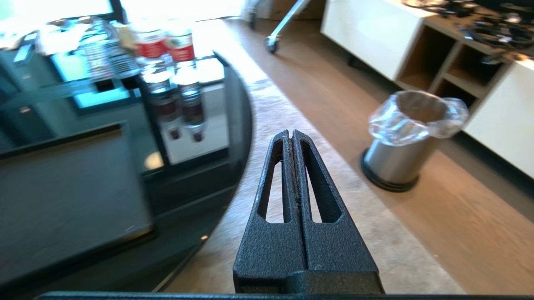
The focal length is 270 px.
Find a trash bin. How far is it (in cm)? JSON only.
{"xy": [414, 130], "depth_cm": 79.2}
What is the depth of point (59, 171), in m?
0.453
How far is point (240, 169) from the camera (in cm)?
47.5
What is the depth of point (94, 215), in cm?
40.4
